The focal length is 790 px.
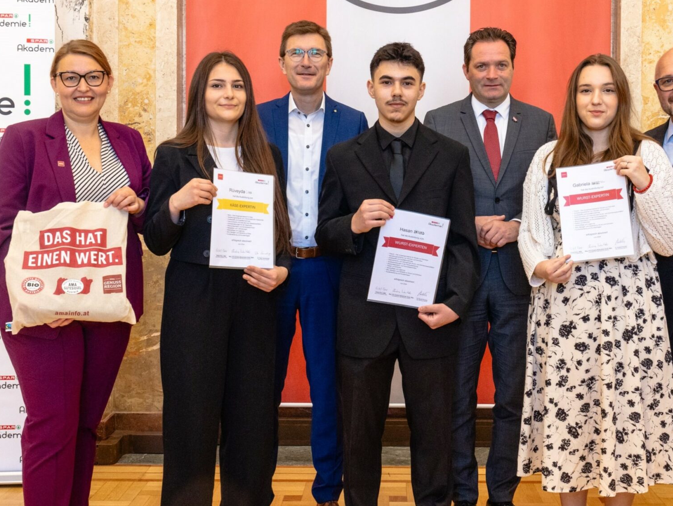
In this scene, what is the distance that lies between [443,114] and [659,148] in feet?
3.48

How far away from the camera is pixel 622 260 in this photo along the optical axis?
2.68m

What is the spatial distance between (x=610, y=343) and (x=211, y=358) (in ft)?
4.44

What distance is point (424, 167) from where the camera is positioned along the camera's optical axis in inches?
111

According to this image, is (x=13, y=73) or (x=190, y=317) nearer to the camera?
(x=190, y=317)

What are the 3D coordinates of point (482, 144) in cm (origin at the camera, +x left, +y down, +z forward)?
(-63, -47, 337)

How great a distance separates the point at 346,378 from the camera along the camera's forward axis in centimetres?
289

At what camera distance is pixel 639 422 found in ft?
8.61

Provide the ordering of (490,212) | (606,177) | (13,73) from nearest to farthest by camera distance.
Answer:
(606,177), (490,212), (13,73)

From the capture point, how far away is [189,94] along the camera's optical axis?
291 cm

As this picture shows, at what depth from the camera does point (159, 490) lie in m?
4.04

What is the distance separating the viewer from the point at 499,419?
335 cm

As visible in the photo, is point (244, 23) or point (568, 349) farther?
point (244, 23)

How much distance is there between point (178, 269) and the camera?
2.78m

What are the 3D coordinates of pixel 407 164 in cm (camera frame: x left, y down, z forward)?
(-26, -32, 283)

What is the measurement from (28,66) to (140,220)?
1635 mm

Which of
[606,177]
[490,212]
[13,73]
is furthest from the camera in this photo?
[13,73]

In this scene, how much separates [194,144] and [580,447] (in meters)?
1.70

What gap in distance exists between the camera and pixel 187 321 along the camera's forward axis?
2.75 m

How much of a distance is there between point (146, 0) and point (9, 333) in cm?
241

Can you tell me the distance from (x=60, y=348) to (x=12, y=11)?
6.94 feet

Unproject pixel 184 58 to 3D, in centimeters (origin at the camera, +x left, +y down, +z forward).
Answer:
(86, -111, 454)
